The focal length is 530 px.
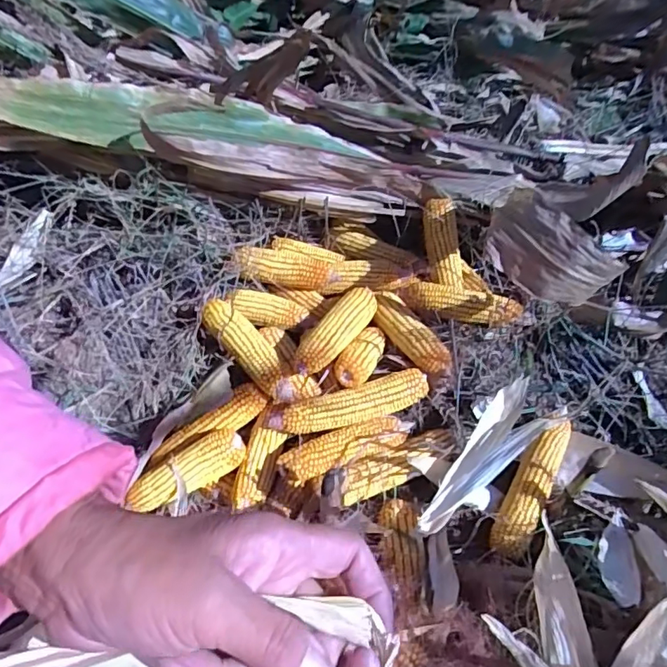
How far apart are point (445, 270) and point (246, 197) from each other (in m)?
0.341

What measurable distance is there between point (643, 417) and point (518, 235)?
1.245 feet

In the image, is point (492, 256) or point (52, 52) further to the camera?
point (52, 52)

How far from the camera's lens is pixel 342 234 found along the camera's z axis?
924 mm

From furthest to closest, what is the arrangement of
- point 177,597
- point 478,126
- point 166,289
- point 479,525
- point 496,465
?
1. point 478,126
2. point 166,289
3. point 479,525
4. point 496,465
5. point 177,597

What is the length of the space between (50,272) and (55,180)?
14.8cm

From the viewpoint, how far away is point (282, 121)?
864 mm

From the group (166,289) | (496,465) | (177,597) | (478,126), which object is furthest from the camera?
(478,126)

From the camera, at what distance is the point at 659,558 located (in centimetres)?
59.8

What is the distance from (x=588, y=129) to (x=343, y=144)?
72.5cm

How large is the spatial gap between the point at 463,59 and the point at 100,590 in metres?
1.329

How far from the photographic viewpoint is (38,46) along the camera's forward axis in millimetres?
873

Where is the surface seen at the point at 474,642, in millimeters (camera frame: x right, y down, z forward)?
(136, 296, 508)

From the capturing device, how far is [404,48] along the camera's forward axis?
129.6 centimetres

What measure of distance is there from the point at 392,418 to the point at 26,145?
687mm

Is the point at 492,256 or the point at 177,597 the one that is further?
the point at 492,256

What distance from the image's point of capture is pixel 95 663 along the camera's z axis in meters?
0.216

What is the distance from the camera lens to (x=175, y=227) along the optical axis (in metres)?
0.825

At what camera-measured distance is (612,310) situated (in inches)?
29.49

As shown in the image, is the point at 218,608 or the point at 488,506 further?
the point at 488,506

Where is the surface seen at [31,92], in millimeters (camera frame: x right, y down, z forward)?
(-446, -357, 782)

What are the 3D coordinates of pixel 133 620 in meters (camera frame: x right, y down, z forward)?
(-0.065, 0.093, 0.172)

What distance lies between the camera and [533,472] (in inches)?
28.33
